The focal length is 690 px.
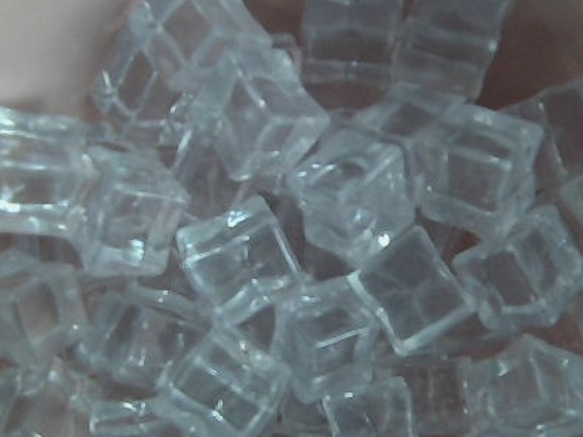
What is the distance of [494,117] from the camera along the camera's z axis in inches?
6.35

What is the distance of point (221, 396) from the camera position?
6.69 inches

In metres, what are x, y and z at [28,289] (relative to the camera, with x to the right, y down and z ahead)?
(-0.063, 0.017, 0.168)

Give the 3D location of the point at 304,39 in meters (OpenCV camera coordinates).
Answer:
(0.003, -0.045, 0.173)

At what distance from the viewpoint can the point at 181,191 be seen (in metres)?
0.167

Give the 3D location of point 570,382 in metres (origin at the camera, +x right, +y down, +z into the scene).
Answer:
(0.069, 0.041, 0.167)

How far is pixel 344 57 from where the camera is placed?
0.564 ft

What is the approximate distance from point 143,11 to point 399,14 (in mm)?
61

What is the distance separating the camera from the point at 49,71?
0.166 meters

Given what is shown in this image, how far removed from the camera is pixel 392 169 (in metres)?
0.163

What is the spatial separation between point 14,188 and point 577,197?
0.130 meters

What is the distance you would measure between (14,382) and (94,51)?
0.278 ft

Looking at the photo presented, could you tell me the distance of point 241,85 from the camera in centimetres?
16.1

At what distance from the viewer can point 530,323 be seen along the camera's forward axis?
6.57 inches

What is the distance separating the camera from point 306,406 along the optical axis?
6.82 inches

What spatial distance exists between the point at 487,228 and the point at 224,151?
2.59 inches
